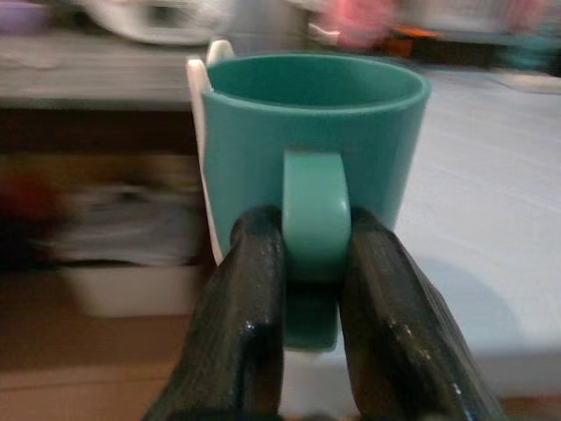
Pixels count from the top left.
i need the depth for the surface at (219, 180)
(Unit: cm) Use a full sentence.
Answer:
The distance from the camera to the surface at (219, 180) is 10.9 centimetres.
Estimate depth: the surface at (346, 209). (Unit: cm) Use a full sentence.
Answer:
In this image, the depth of the surface at (346, 209) is roughly 7.7 centimetres.
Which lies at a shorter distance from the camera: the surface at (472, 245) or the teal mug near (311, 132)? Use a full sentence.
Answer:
Between the surface at (472, 245) and the teal mug near (311, 132), the one that comes first in depth is the teal mug near (311, 132).
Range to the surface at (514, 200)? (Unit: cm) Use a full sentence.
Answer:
Looking through the camera, the surface at (514, 200) is about 30.4 centimetres away.
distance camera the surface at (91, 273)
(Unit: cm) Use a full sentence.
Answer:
The distance from the camera to the surface at (91, 273) is 91.6 centimetres.
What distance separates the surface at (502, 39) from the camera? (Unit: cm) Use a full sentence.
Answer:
Seen from the camera, the surface at (502, 39) lies at a depth of 86.1 centimetres.
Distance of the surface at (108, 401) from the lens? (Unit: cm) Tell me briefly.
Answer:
The surface at (108, 401) is at a depth of 83.6 centimetres.
